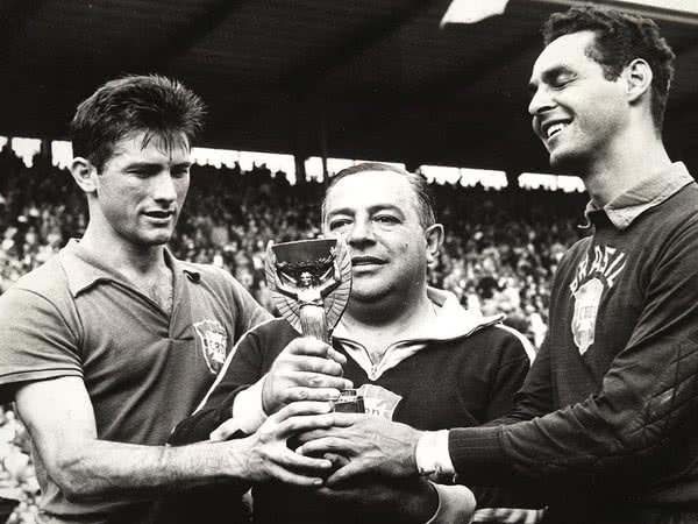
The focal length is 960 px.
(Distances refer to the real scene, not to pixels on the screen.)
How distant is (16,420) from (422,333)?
5.49 meters

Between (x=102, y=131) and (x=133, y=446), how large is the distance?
0.85 m

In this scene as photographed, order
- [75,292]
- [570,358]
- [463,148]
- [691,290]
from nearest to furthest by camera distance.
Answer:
[691,290], [570,358], [75,292], [463,148]

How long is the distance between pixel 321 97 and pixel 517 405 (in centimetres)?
563

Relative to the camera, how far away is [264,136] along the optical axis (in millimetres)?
7569

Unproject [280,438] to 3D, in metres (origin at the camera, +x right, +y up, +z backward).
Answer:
(-0.14, -0.37, -2.03)

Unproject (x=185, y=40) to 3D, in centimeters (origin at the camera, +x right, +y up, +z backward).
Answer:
(-116, 157, -679)

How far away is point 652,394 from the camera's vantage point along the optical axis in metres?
1.78

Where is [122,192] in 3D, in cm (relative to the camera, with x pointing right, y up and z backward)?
(-60, 18, -256)

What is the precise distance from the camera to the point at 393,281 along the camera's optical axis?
2366 mm

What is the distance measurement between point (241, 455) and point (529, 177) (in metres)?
7.10

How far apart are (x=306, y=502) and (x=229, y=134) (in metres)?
5.59

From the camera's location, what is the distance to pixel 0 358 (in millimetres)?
2362

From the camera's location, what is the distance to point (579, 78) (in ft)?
7.10

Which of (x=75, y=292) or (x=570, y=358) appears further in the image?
(x=75, y=292)

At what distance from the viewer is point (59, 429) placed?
231 cm

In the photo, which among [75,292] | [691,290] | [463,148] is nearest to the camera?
[691,290]

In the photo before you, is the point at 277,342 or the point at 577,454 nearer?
the point at 577,454

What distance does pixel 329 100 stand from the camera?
25.0 ft

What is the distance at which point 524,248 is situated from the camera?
9.26 meters

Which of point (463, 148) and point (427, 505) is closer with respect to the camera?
point (427, 505)

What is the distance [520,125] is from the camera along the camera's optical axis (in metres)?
8.19

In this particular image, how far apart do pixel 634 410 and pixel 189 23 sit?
5.45 meters
